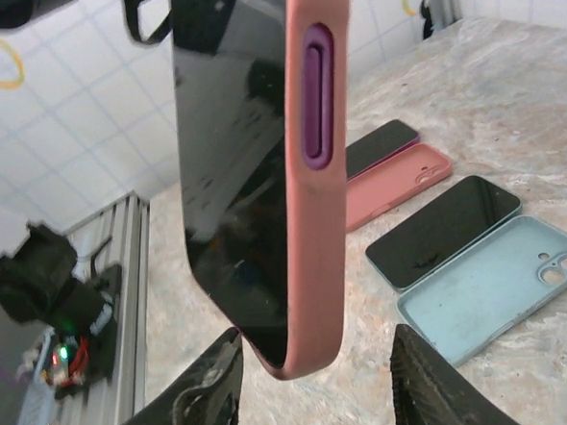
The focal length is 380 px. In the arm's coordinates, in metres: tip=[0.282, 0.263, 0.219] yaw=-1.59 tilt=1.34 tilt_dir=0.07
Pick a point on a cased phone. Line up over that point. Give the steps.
Cased phone: at (254, 160)
Where the gripper would land: (319, 345)
Error right in the image ≈ 0.007 m (measured in the arm's xy plane; from this camera angle, the point appears left of the landing spot)
Error up in the image ≈ 0.009 m
Image right, in the arm's axes = (cos(yaw), sin(yaw)) = (cos(-1.59), sin(-1.59)) = (-0.019, -1.000)
Image up, in the arm's axes = (-sin(yaw), cos(yaw)) = (1.000, -0.019)
Move = error right × image right + error up × image up = 0.007 × (-0.019, -1.000) + 0.009 × (1.000, -0.019) = (0.009, -0.007) m
Goal = tip + move = (0.282, 0.263) + (0.009, -0.007) = (0.291, 0.256) m
Length of the move = √(0.009² + (-0.007)²) = 0.011 m
Lined up before the move (within 0.02 m)? 0.011 < 0.02, so yes
